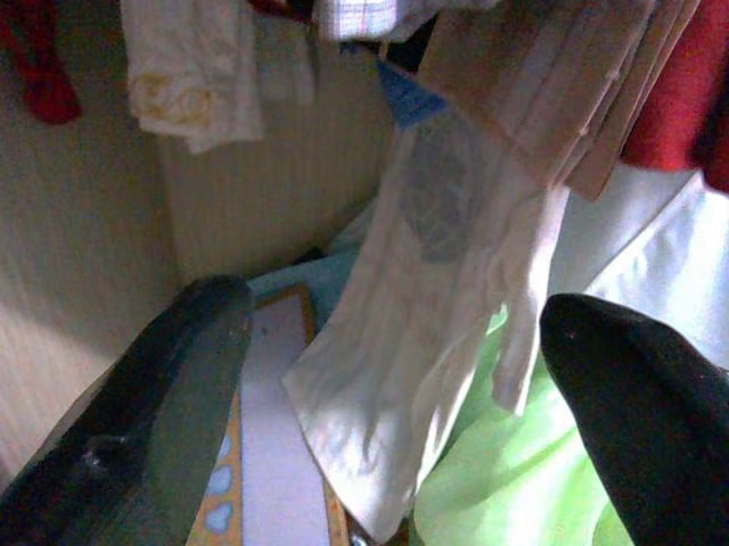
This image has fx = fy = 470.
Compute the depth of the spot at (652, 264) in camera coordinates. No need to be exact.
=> approximately 31 cm
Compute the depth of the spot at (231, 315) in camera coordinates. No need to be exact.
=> approximately 9 cm
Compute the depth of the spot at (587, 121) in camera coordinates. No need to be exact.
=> approximately 14 cm
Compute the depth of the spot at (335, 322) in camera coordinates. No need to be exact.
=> approximately 51 cm
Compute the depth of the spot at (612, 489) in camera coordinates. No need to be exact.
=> approximately 8 cm
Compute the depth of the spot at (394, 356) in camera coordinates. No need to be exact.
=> approximately 43 cm
